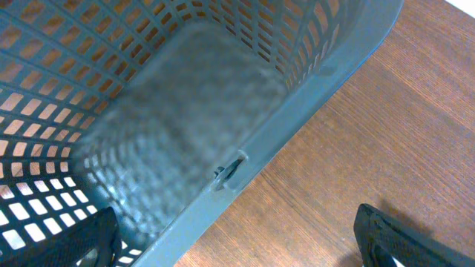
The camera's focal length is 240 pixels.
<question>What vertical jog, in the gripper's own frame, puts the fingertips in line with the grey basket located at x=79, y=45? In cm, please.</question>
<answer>It's 4.1 centimeters up.</answer>
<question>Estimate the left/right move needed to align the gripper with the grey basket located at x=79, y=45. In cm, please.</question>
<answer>It comes to 19.4 centimeters left.</answer>
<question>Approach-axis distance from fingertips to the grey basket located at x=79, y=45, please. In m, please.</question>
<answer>0.238 meters more.</answer>
